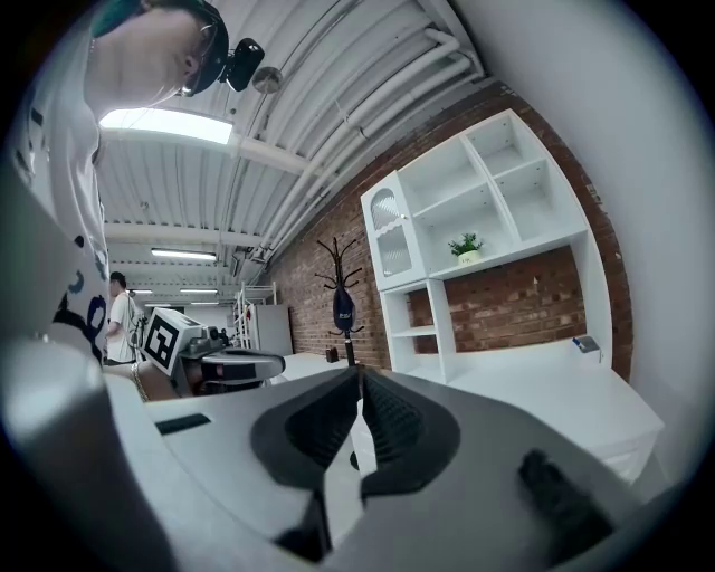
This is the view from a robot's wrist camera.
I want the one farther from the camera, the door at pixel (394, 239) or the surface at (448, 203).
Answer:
door at pixel (394, 239)
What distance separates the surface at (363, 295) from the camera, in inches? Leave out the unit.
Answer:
58.7
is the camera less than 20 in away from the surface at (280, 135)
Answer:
No
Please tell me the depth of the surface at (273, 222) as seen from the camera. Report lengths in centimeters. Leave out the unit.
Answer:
214.3
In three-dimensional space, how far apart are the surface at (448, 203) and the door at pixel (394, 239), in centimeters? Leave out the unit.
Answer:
32.8
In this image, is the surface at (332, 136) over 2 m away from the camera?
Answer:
No
